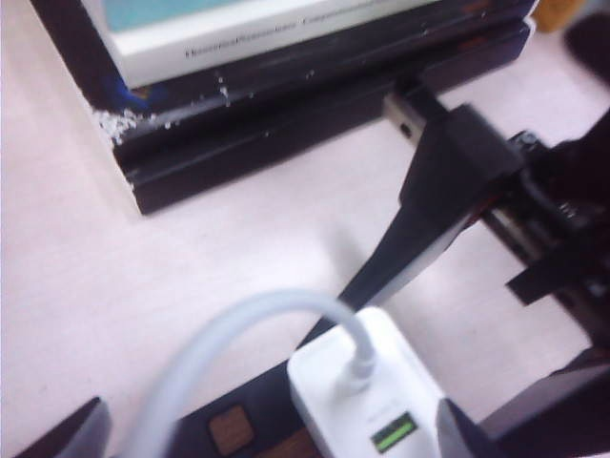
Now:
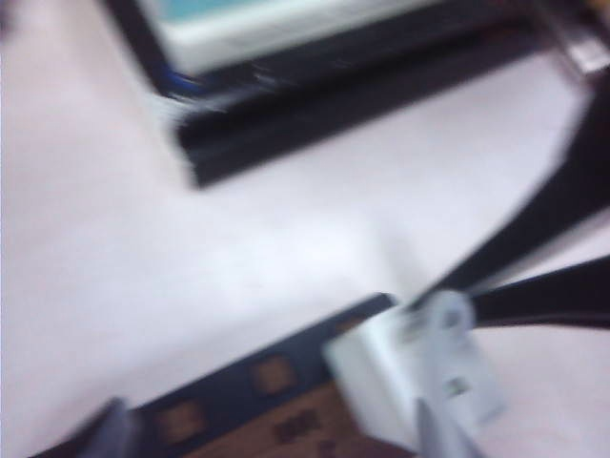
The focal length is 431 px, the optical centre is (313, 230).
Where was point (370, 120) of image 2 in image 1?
[335, 131]
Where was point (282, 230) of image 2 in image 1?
[242, 256]
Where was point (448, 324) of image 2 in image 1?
moved
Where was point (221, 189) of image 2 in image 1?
[171, 212]
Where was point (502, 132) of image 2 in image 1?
hidden
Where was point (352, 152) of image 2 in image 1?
[316, 166]
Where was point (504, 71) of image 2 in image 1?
[472, 77]
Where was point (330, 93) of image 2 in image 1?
[289, 104]
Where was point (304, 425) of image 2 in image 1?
out of view
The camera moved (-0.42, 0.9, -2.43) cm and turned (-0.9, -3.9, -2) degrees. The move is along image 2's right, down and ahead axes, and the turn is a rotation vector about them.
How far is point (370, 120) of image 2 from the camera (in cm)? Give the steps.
Same point in image 1: (335, 131)
Lens distortion: small
Without the rotation = (335, 131) rotated by (0.9, 3.9, 2) degrees = (368, 125)
Disparity in y = 125 − 120 = 5 px, too small to triangulate
Estimated depth ≈ 28.9 cm
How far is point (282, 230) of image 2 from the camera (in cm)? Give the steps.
Same point in image 1: (242, 256)
Lens distortion: small
Without the rotation = (242, 256) rotated by (0.9, 3.9, 2) degrees = (271, 247)
Disparity in y = 247 − 230 = 17 px
Pixels from centre = 247 − 230 = 17 px
Depth = (focal length × move down − pixels from centre × move ahead) / disparity = (431 × 0.9 − 17 × (-2.43)) / 17 = (387.9 − (-41.31)) / 17 = 429.21 / 17 = 25.2 cm
